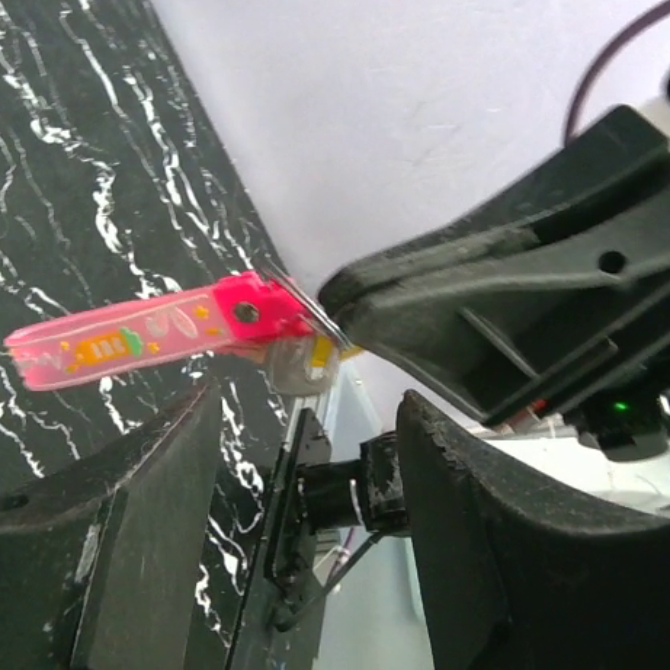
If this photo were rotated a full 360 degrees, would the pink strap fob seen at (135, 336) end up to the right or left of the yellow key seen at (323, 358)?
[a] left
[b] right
a
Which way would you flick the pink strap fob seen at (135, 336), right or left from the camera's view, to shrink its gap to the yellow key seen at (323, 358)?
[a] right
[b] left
a
